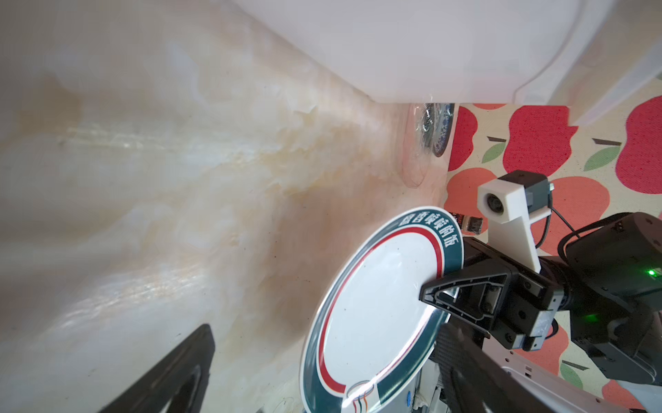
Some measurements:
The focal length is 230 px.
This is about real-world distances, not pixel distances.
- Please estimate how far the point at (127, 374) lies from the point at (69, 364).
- About 2.7 cm.
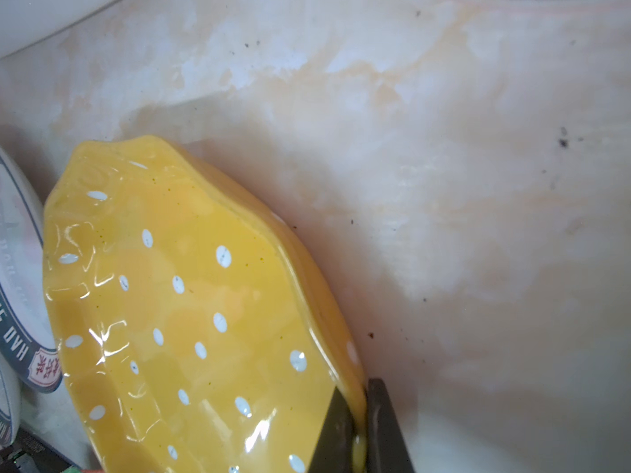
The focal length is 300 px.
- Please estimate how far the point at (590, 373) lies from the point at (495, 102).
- About 6.8 cm.
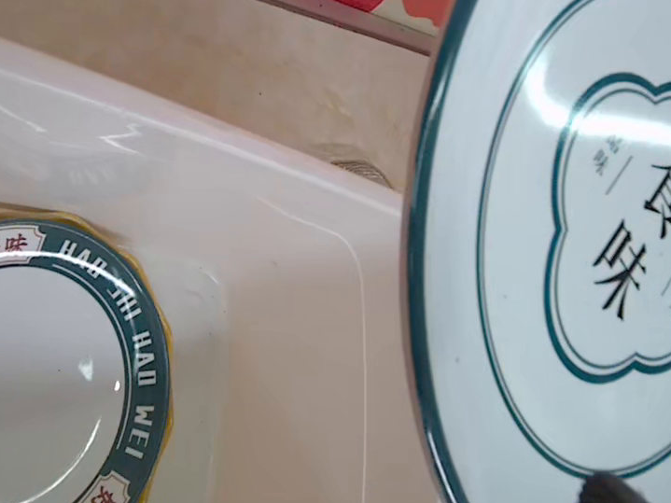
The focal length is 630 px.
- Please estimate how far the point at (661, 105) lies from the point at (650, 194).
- About 2.2 cm.
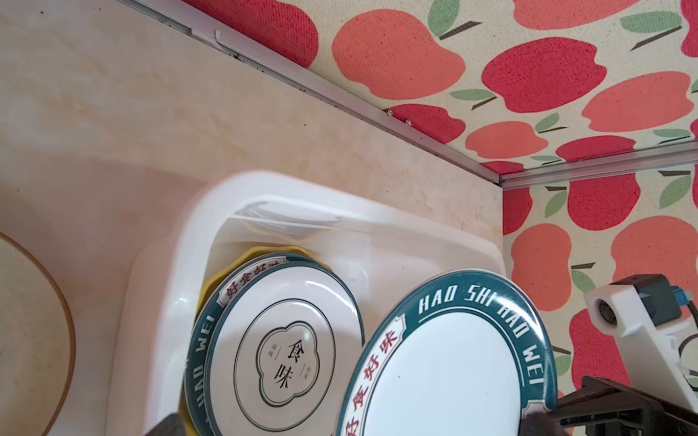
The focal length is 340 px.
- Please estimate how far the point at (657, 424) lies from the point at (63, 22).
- About 48.2 cm.
